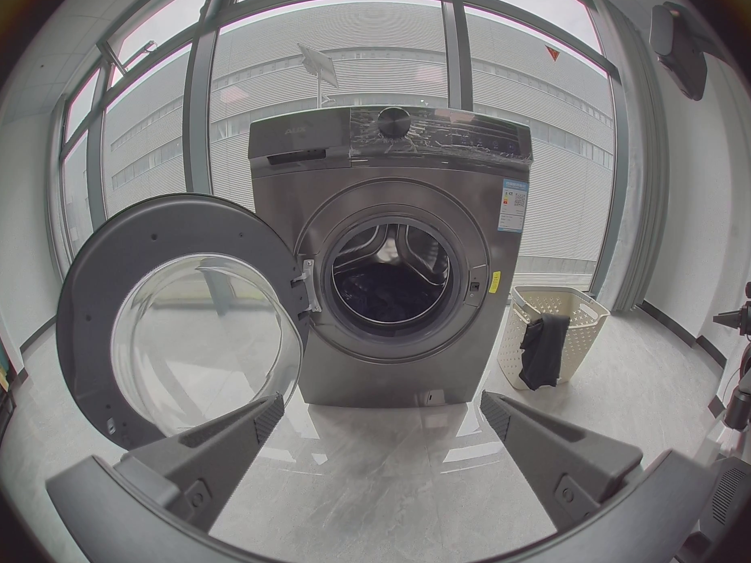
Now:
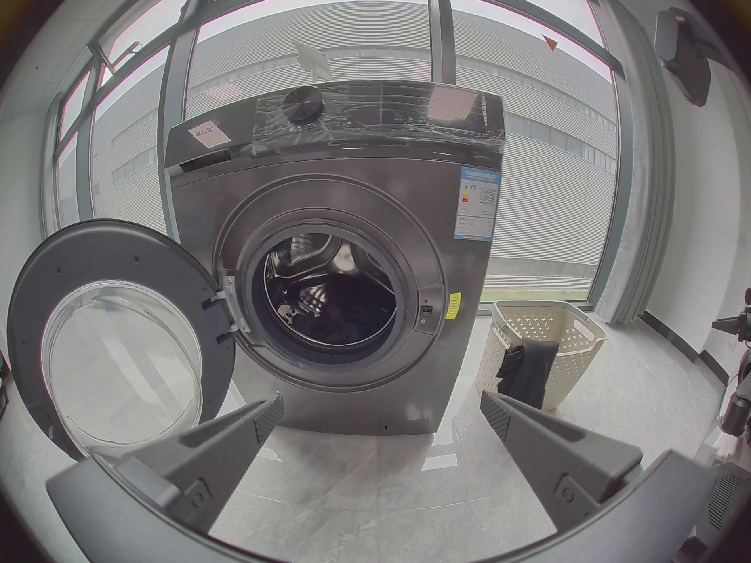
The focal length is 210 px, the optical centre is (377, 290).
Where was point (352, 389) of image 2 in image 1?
[407, 360]
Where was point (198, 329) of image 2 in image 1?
[285, 305]
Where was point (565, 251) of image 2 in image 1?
[568, 245]
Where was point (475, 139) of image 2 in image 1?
[513, 160]
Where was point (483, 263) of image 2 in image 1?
[516, 251]
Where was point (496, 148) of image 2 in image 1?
[526, 166]
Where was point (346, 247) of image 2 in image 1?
[391, 240]
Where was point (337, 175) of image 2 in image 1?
[417, 180]
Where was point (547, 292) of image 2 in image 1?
[552, 283]
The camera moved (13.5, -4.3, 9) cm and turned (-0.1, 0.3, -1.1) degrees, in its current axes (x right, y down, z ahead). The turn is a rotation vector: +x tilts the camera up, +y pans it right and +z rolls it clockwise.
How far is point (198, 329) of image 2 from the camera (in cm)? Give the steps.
Same point in image 1: (285, 305)
Lens distortion: too large to triangulate
Depth by eye ≈ 30.0 cm
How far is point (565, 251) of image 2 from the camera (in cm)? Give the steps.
Same point in image 1: (568, 245)
Lens distortion: too large to triangulate
Depth by eye ≈ 111.7 cm
